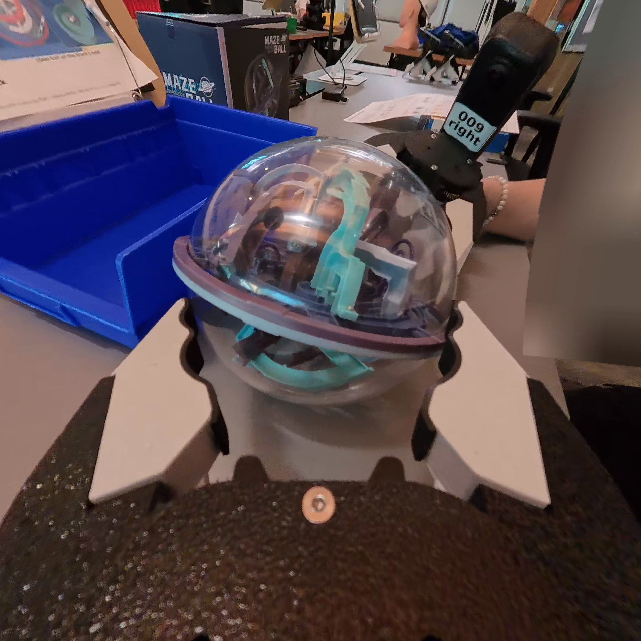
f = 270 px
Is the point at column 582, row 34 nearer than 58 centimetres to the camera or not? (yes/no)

no

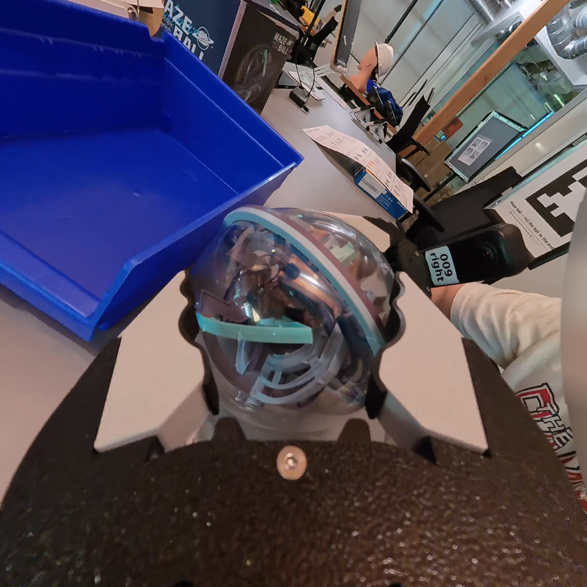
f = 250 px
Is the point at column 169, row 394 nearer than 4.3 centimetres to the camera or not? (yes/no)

no

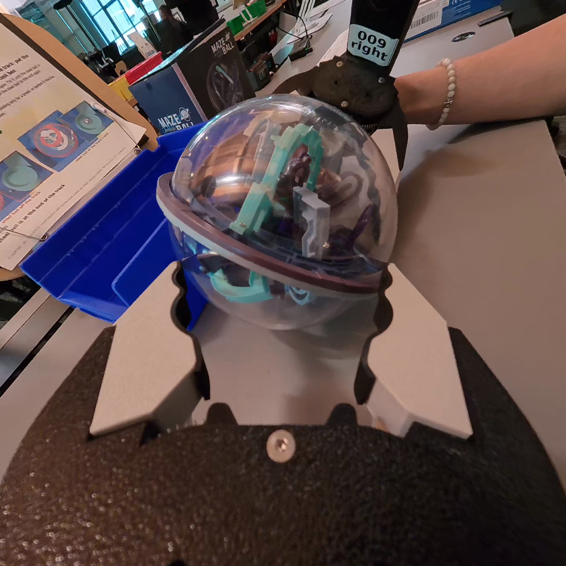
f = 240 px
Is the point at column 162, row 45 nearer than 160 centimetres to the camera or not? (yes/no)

no

